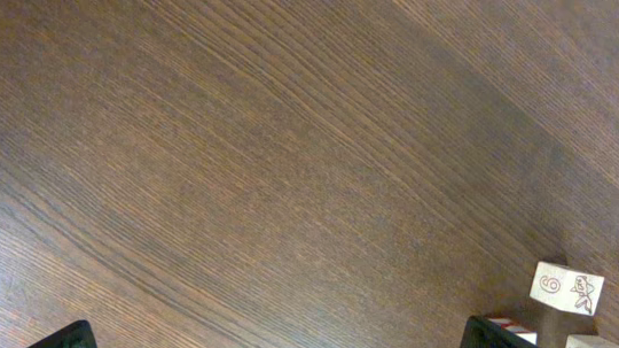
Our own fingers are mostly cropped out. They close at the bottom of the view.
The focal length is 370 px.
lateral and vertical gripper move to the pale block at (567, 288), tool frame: right by 210 mm and down by 100 mm
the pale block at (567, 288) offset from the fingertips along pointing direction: 147 mm
